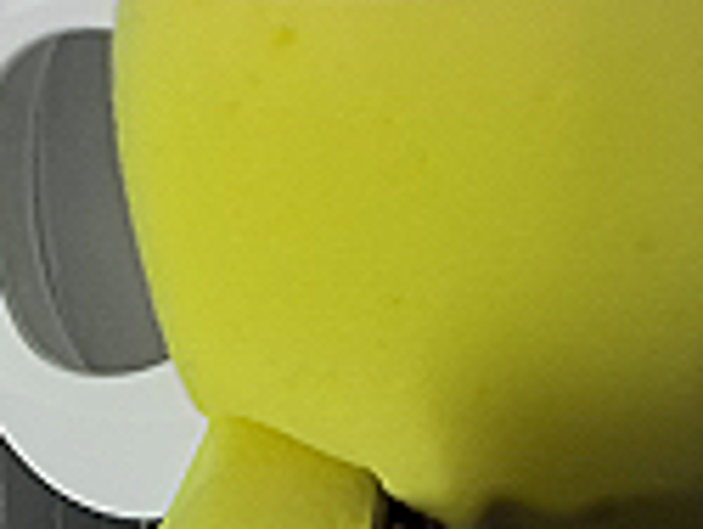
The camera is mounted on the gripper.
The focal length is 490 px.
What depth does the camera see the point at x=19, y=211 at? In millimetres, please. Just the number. 413
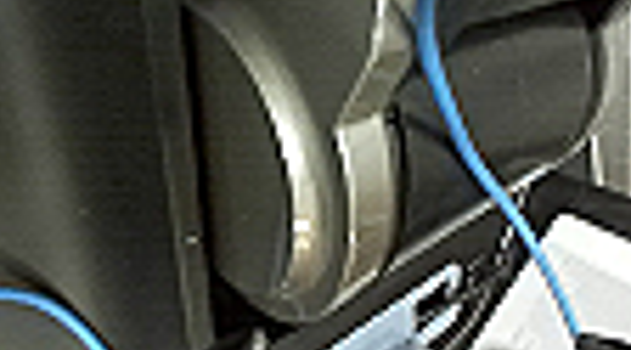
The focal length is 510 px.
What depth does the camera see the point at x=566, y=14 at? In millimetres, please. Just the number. 189
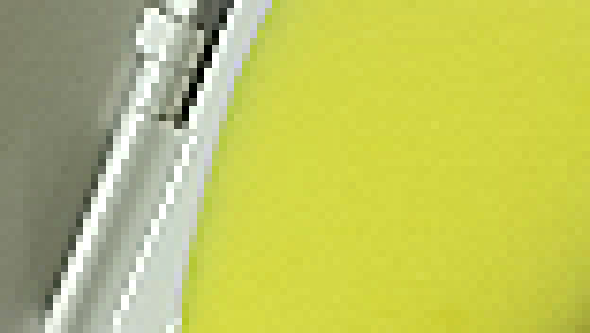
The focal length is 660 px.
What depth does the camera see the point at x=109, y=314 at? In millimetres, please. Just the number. 298
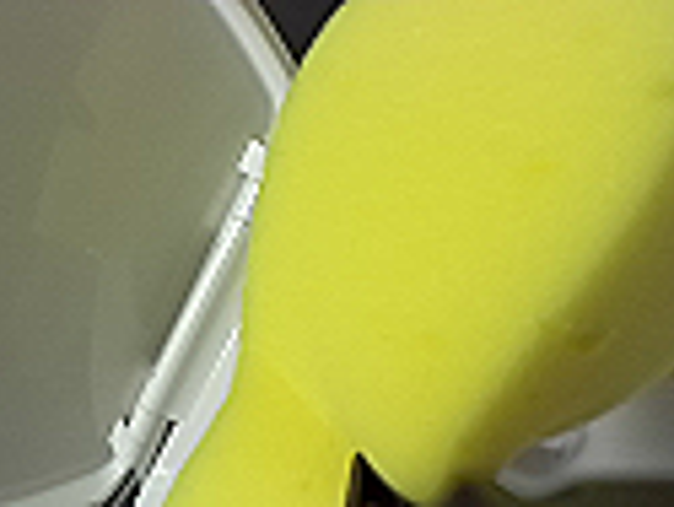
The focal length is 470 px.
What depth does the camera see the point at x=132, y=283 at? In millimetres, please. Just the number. 262
